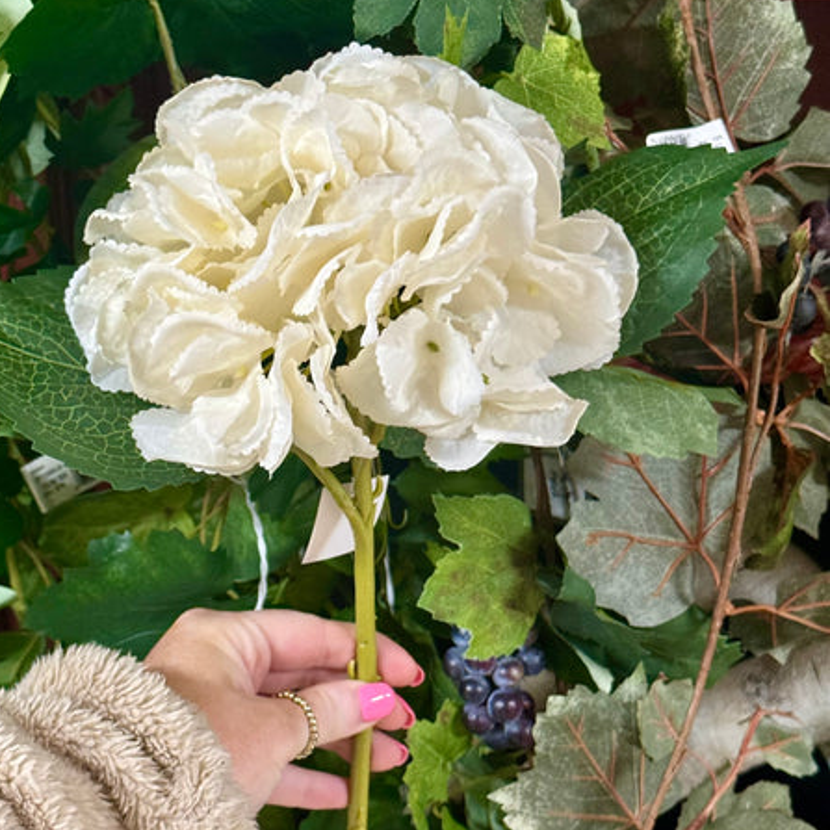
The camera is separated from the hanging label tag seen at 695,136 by 63 cm.
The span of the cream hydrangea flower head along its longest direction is 18 cm.
